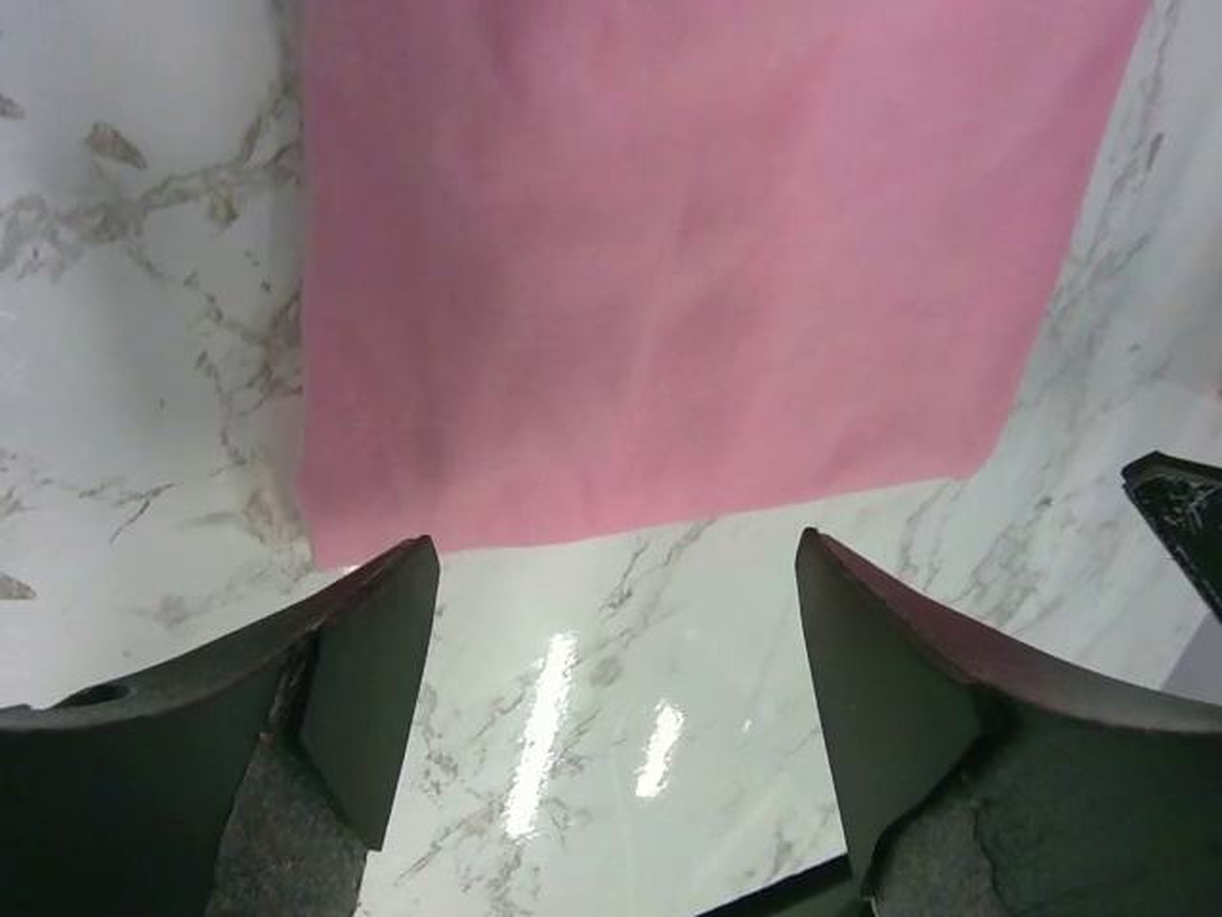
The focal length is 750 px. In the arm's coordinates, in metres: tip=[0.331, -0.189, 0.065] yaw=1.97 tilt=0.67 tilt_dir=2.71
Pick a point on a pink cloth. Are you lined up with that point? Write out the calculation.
Pink cloth: pixel (659, 258)
Going straight down, the gripper lands at: (526, 472)
Offset right in the image ≈ 0.036 m
Offset up in the image ≈ 0.048 m
Image right, in the arm's axes = (cos(yaw), sin(yaw)) = (cos(1.97), sin(1.97)) = (-0.389, 0.921)
Image up, in the arm's axes = (-sin(yaw), cos(yaw)) = (-0.921, -0.389)
Move = offset right × image right + offset up × image up = 0.036 × (-0.389, 0.921) + 0.048 × (-0.921, -0.389) = (-0.058, 0.014) m
Goal = tip + move = (0.331, -0.189) + (-0.058, 0.014) = (0.273, -0.175) m
Distance to move = √((-0.058)² + 0.014²) = 0.060 m
Lined up (within 0.02 m)? 0.060 ≥ 0.02, so no
